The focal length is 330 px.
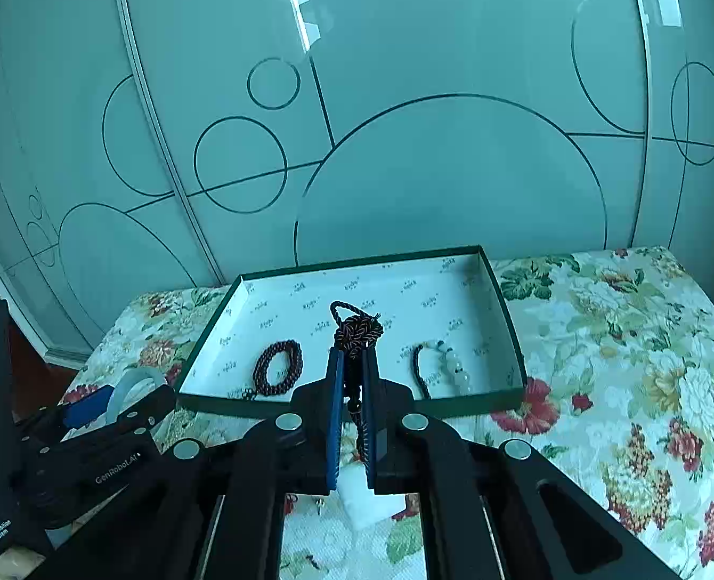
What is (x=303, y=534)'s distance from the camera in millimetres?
193

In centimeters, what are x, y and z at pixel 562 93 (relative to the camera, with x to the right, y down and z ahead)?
(26.1, -24.3, 29.8)

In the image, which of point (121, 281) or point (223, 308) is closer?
point (223, 308)

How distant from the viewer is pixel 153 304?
50.4 cm

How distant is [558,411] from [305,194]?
1.305 feet

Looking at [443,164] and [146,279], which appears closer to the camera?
[443,164]

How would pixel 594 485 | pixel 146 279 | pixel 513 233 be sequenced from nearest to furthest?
pixel 594 485, pixel 513 233, pixel 146 279

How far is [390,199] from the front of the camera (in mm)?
425

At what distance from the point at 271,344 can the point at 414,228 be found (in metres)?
0.244

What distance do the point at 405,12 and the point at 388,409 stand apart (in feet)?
1.305

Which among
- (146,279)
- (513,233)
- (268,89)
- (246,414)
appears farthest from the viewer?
(146,279)

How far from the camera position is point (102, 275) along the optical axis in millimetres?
606

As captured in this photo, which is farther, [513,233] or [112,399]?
[513,233]

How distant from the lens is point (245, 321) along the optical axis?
41.4 centimetres

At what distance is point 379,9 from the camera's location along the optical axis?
0.898 ft

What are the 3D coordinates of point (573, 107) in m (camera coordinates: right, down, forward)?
(0.280, -0.229, 0.305)

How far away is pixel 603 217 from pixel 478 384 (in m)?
0.348

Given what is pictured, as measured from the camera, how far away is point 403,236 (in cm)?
45.7

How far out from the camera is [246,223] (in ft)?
1.568

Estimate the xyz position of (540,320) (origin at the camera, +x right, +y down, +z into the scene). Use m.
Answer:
(0.196, 0.034, 0.311)

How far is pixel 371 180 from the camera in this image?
413 mm

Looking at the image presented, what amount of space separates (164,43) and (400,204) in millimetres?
418

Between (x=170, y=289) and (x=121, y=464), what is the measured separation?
0.558 meters
